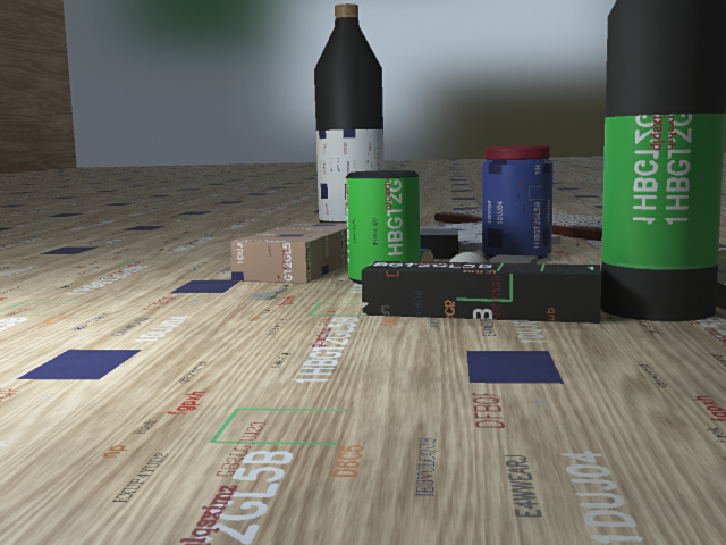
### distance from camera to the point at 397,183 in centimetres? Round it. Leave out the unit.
77

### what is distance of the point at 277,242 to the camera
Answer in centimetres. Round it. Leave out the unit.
81

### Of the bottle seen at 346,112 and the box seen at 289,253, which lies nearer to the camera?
box

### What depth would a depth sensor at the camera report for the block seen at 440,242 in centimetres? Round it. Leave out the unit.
95

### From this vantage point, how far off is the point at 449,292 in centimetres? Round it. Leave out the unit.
63

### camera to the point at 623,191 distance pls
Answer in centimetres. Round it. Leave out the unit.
61

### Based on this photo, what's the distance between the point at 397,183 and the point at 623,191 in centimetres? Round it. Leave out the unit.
23

